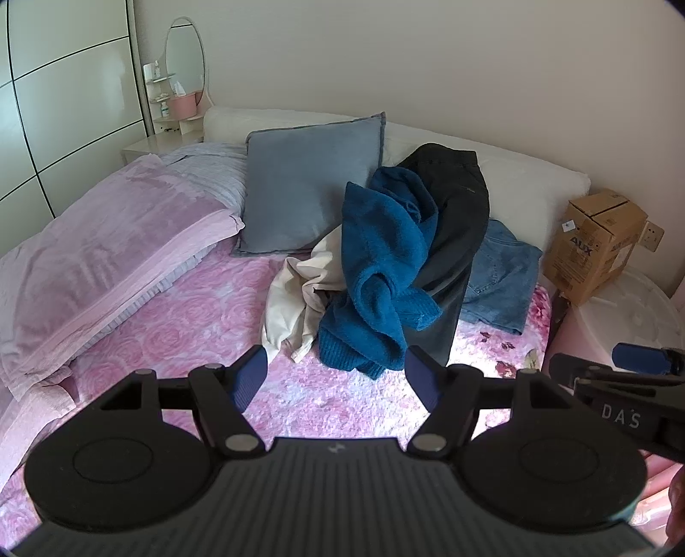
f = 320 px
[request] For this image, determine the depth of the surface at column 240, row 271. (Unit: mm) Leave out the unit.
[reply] 810
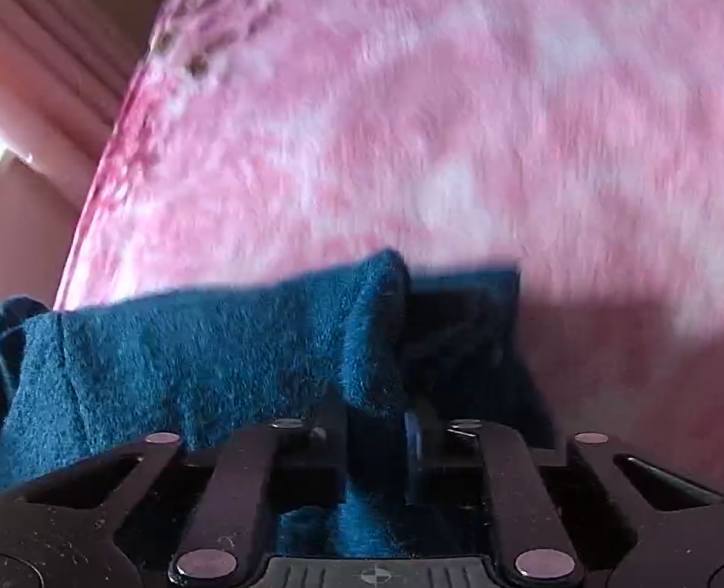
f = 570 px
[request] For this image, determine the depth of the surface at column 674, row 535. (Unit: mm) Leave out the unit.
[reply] 59
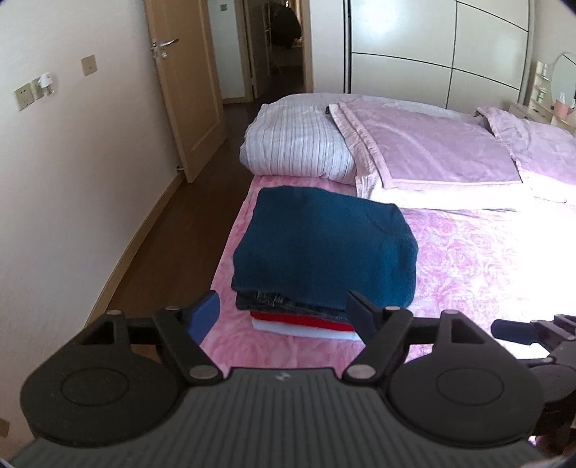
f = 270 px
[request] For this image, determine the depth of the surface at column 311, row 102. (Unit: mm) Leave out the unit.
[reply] 1032
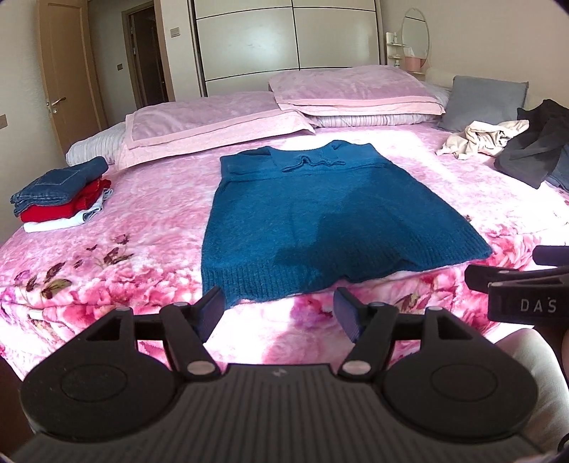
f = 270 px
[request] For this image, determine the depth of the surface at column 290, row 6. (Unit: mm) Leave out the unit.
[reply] 1765
